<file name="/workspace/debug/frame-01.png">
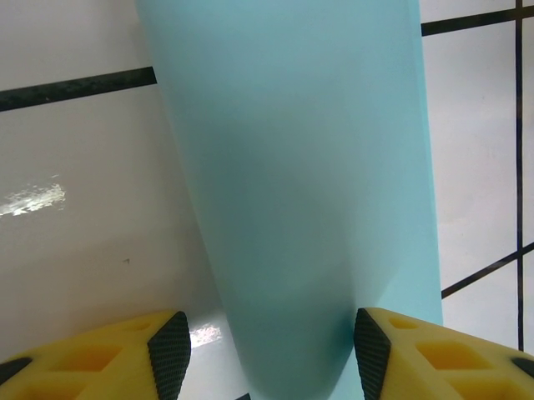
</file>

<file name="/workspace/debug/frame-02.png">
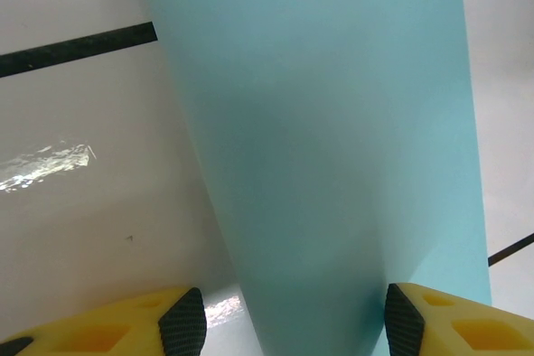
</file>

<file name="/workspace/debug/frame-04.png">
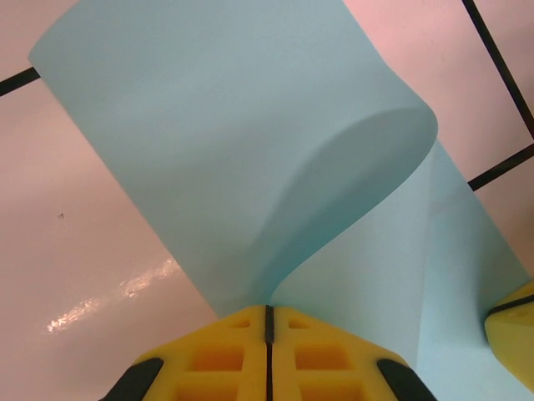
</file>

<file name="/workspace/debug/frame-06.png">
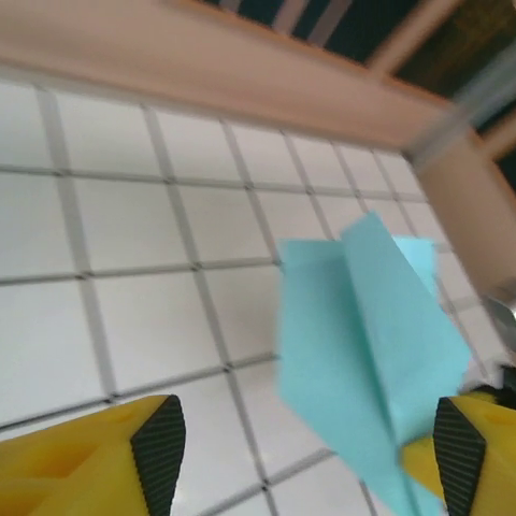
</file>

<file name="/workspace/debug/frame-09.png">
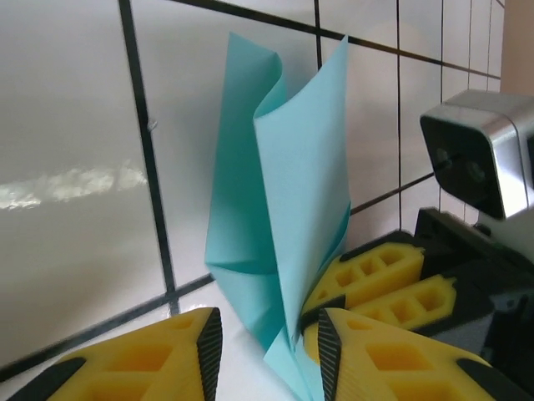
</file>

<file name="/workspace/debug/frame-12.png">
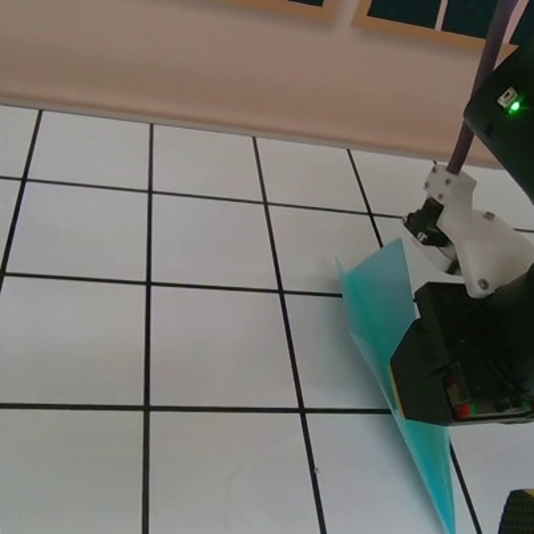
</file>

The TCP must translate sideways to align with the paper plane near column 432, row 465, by 115 millimetres to the right.
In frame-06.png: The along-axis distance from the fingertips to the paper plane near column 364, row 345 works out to 136 millimetres.
